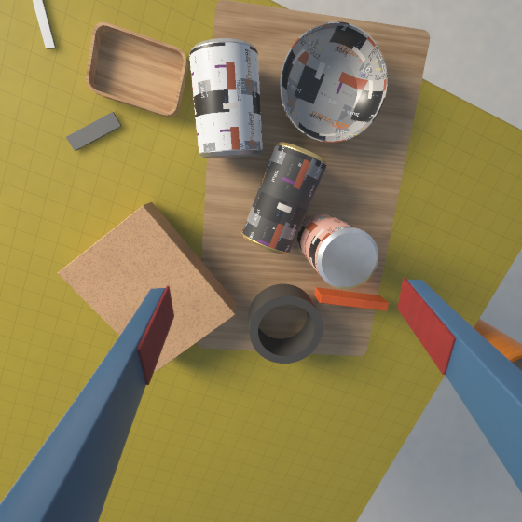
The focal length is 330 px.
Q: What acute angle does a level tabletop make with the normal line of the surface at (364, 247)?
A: 90 deg.
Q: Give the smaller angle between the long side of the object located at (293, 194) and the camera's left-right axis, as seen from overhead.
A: 68 deg.
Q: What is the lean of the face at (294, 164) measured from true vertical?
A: 75 deg.
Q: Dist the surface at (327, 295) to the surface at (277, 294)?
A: 70 mm.
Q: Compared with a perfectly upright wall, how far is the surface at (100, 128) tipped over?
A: 90 deg.
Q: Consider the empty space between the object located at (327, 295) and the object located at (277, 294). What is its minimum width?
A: 7 mm.
